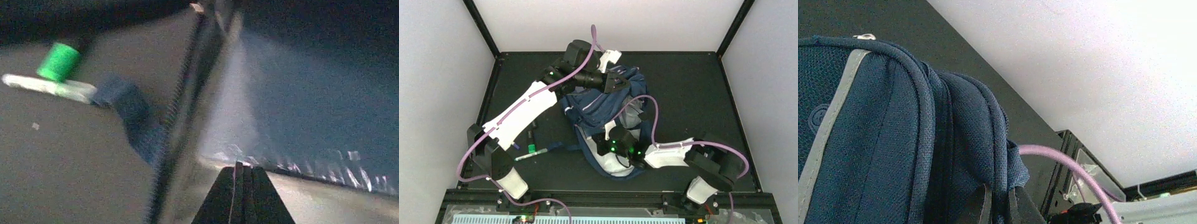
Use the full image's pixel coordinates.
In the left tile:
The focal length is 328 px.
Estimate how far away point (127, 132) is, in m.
0.228
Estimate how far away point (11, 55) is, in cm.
37.2
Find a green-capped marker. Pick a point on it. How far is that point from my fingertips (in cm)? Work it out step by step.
Where the fingertips would meet: at (243, 185), depth ≈ 9.6 cm
Green-capped marker: at (59, 61), depth ≈ 30.5 cm
Forward = object depth − fingertip depth = 30.5 − 9.6 = 20.9 cm
Right of the fingertips ≈ -16.6 cm
Down from the fingertips ≈ -4.3 cm
Straight-line distance = √(forward² + right² + down²) = √(20.9² + (-16.6)² + (-4.3)²) = 27.0 cm
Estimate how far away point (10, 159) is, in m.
0.277
